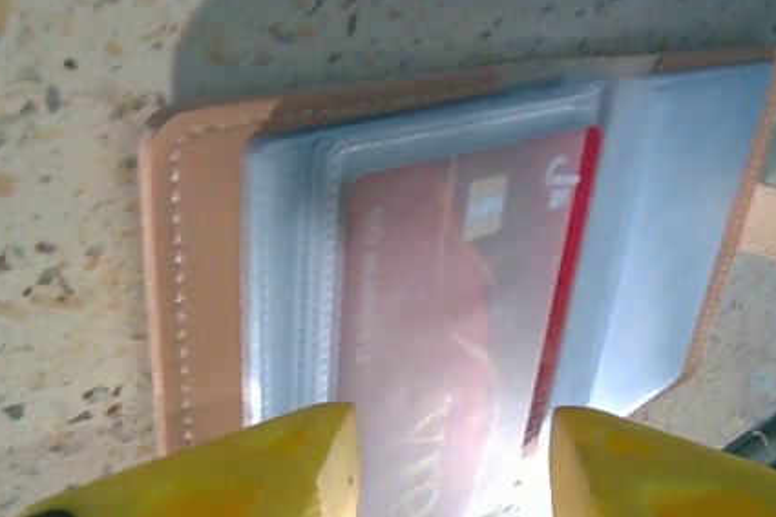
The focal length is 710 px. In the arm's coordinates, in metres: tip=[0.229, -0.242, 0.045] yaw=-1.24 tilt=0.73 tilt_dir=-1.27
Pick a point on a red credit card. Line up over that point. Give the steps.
Red credit card: at (453, 238)
Where the gripper would land: (349, 350)
Offset right in the image ≈ 0.021 m
Offset up in the image ≈ 0.012 m
Image right, in the arm's axes = (cos(yaw), sin(yaw)) = (cos(-1.24), sin(-1.24)) = (0.325, -0.946)
Image up, in the arm's axes = (-sin(yaw), cos(yaw)) = (0.946, 0.325)
Move = offset right × image right + offset up × image up = 0.021 × (0.325, -0.946) + 0.012 × (0.946, 0.325) = (0.018, -0.016) m
Goal = tip + move = (0.229, -0.242) + (0.018, -0.016) = (0.247, -0.258) m
Distance to move = √(0.018² + (-0.016)²) = 0.024 m
Already lined up (within 0.02 m)? 0.024 ≥ 0.02, so no
